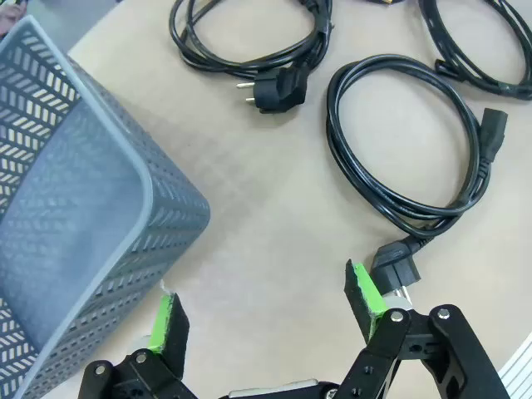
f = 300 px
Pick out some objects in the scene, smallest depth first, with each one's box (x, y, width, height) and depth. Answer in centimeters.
1. black power cable: [327, 55, 180, 238]; 20.2 cm
2. black power cable: [419, 0, 113, 101]; 21.8 cm
3. black power cable: [170, 0, 162, 113]; 21.8 cm
4. gray plastic basket: [0, 17, 209, 382]; 25.5 cm

